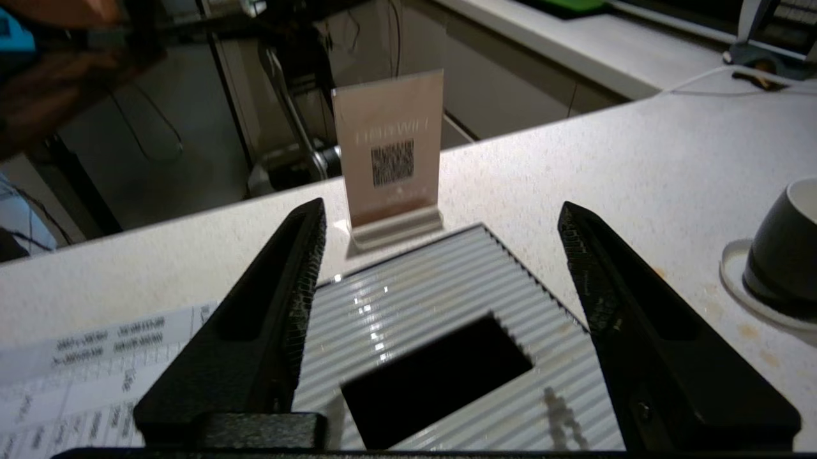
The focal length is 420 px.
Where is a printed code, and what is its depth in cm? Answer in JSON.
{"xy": [392, 157], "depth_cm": 39.3}
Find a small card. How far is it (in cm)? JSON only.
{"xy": [387, 110], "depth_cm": 35.9}
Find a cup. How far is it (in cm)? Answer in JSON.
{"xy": [781, 262], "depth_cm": 33.8}
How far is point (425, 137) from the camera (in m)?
0.394
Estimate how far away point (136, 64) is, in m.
0.907
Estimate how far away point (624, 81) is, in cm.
76.0
